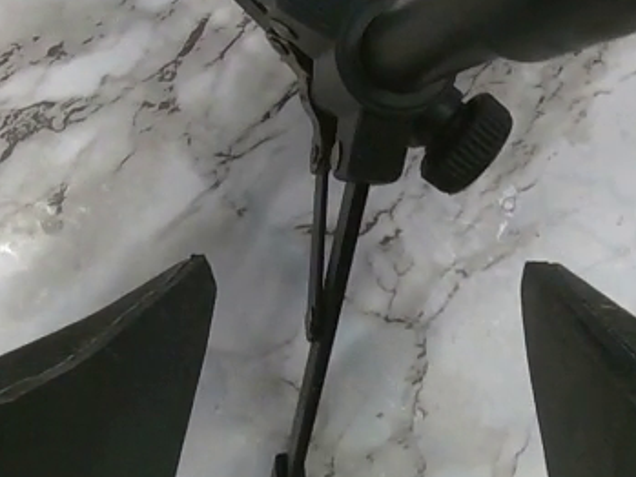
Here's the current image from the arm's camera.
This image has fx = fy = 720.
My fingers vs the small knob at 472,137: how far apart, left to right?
2.0 cm to the right
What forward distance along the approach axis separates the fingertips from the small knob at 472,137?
1.4 cm
